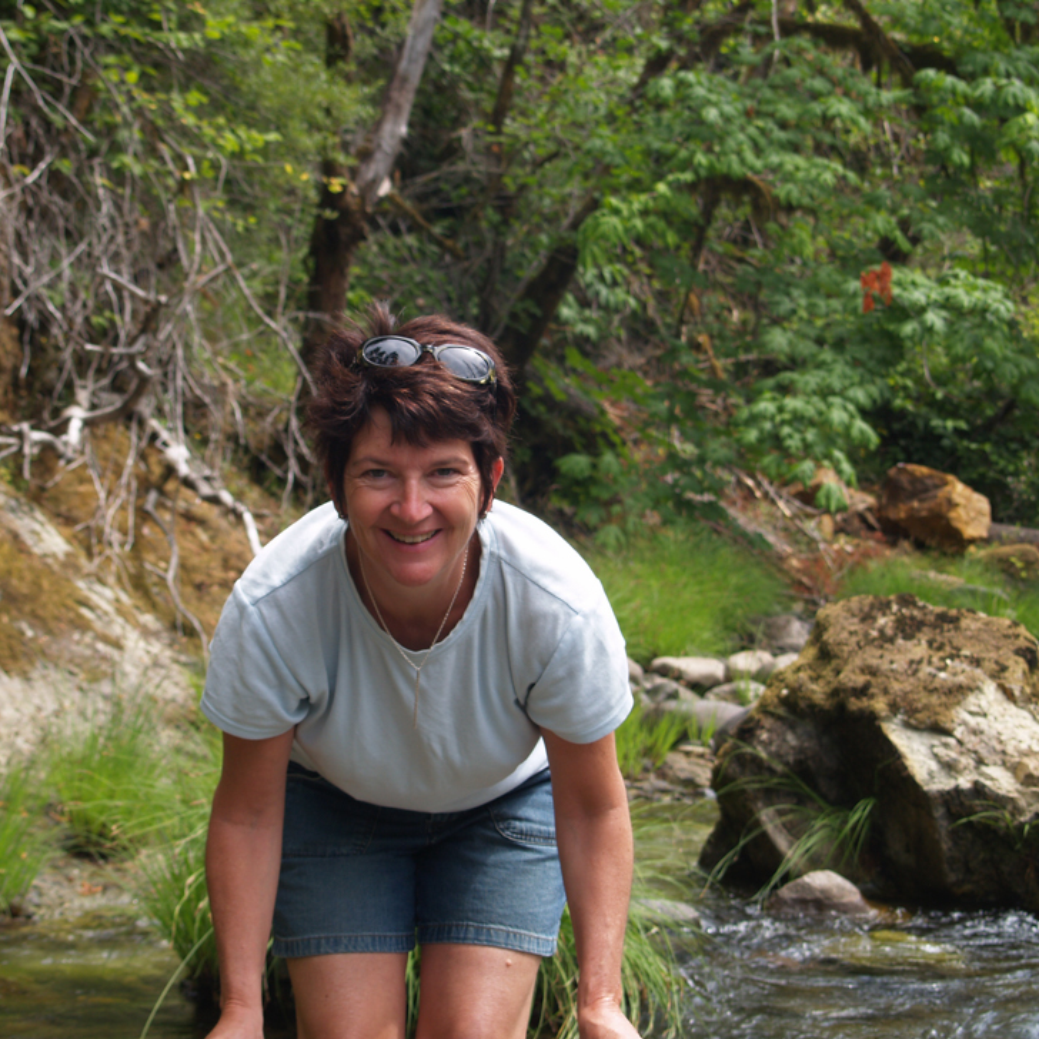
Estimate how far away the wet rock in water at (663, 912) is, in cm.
350.8
